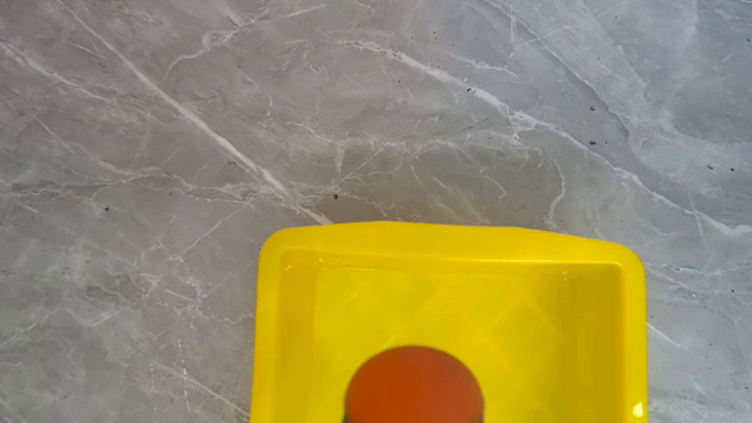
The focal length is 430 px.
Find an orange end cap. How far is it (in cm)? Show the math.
Pixel: (412, 393)
Opposite edges: (345, 399), (482, 399)
Size in the image = 482 − 345 = 137 px
Actual size ≈ 2.1 cm
Depth = focal length × actual size ÷ size in the image = 430 × 2.1 ÷ 137 = 6.6 cm
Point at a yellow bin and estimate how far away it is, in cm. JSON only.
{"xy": [527, 302], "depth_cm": 26.6}
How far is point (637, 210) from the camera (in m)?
0.28
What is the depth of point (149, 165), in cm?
29.1
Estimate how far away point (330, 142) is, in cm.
29.0
